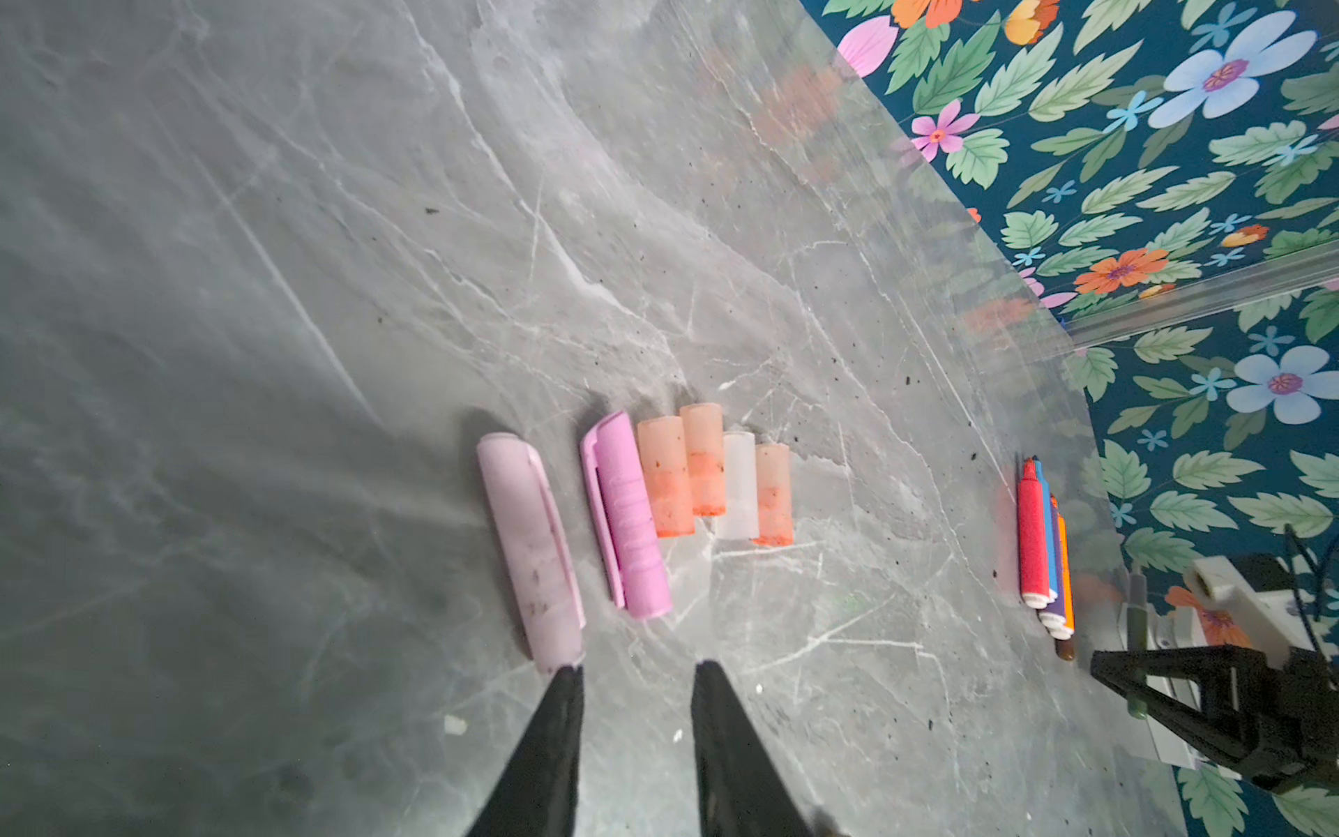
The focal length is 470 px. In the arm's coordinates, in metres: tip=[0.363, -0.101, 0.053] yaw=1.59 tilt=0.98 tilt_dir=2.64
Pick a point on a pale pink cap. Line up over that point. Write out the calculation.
Pale pink cap: pixel (531, 551)
Going straight down, the gripper lands at: (550, 674)
Error right in the image ~ -0.010 m
Error up in the image ~ 0.028 m
Image right, in the arm's axes = (cos(yaw), sin(yaw)) = (cos(1.59), sin(1.59)) = (-0.019, 1.000)
Image up, in the arm's axes = (-sin(yaw), cos(yaw)) = (-1.000, -0.019)
Move = error right * image right + error up * image up = -0.010 * (-0.019, 1.000) + 0.028 * (-1.000, -0.019) = (-0.028, -0.011) m
New position = tip + move = (0.363, -0.101) + (-0.028, -0.011) = (0.335, -0.112) m
Distance to move = sqrt((-0.028)**2 + (-0.011)**2) = 0.030 m
Already lined up (within 0.02 m)? 0.030 >= 0.02, so no
